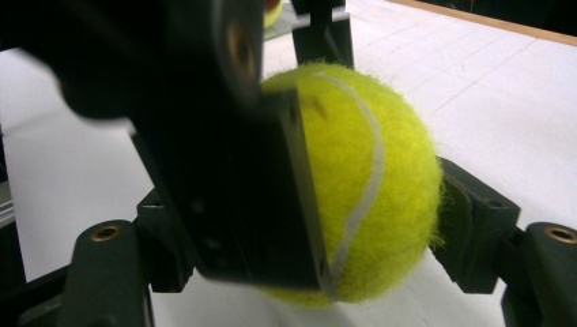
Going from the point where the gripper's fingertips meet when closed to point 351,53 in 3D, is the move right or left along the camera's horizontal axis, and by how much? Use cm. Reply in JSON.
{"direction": "right", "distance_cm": 1.9}

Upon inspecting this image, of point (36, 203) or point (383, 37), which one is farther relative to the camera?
point (383, 37)

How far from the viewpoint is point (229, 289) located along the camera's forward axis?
0.136 m

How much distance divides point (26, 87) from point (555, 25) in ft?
5.492

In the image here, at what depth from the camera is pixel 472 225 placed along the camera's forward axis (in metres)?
0.070

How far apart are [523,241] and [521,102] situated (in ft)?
0.773

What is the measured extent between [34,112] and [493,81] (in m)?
0.399

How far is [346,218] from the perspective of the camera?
5.2cm

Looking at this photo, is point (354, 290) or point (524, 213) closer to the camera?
point (354, 290)

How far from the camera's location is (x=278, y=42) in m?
0.338

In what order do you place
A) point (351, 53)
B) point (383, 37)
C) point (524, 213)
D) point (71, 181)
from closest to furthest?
point (351, 53), point (524, 213), point (71, 181), point (383, 37)

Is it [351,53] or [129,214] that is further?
[129,214]

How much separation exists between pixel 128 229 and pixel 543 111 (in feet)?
0.965

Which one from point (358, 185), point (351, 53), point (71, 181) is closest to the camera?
point (358, 185)

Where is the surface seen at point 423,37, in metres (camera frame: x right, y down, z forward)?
(0.158, -0.146, 0.342)

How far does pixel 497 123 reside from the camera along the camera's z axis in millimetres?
221

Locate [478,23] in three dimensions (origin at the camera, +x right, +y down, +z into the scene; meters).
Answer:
(0.240, -0.175, 0.369)

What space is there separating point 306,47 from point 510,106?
0.203m

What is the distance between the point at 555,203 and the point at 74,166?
0.297 metres

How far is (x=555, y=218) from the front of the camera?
0.524ft

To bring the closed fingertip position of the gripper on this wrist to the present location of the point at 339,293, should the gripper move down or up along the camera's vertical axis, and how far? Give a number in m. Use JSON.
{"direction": "down", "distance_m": 0.020}

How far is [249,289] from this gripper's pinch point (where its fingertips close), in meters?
0.063

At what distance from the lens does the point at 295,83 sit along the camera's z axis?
60mm

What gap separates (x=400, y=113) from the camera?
0.059 metres

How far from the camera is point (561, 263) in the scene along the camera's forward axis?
5.4cm

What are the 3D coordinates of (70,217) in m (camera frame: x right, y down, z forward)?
(-0.124, 0.031, 0.167)

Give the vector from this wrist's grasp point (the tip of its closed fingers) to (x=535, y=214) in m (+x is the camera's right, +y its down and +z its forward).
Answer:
(0.127, 0.022, 0.049)
